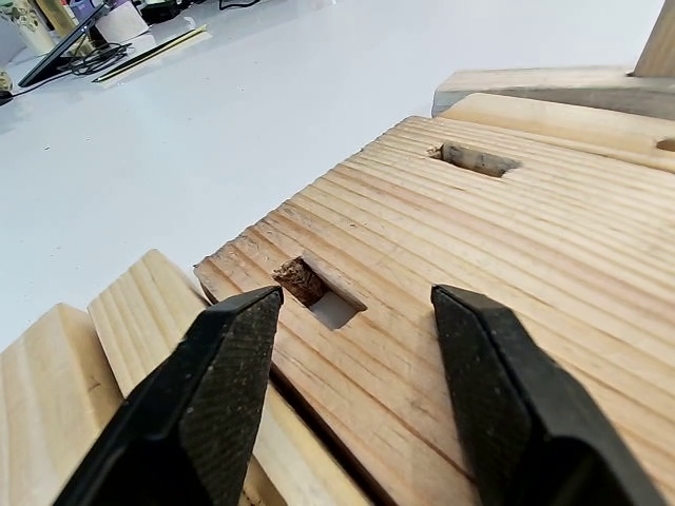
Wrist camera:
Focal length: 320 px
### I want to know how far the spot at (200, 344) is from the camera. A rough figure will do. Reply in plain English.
The camera sees the spot at (200, 344) at a depth of 6 cm.

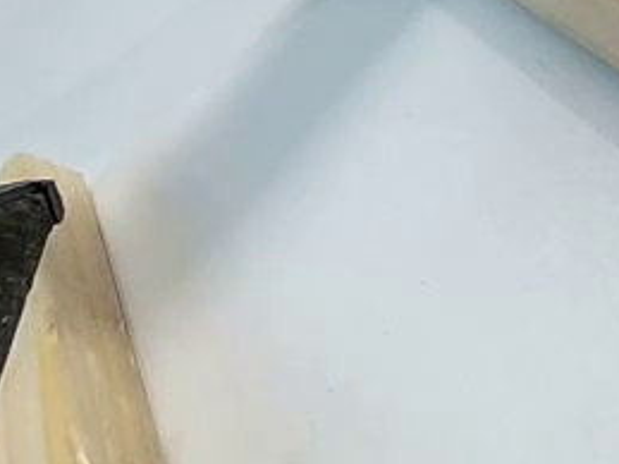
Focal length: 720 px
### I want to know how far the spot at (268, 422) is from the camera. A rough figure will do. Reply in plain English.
The camera sees the spot at (268, 422) at a depth of 12 cm.

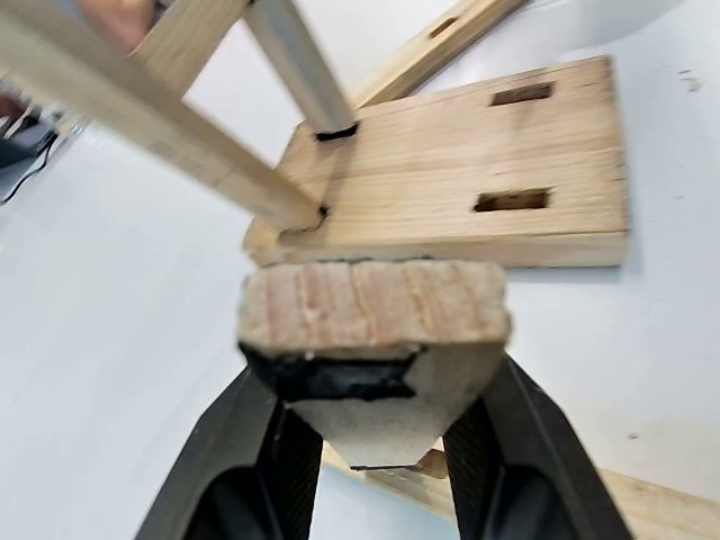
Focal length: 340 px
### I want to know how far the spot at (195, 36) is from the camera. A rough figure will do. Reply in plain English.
The camera sees the spot at (195, 36) at a depth of 16 cm.

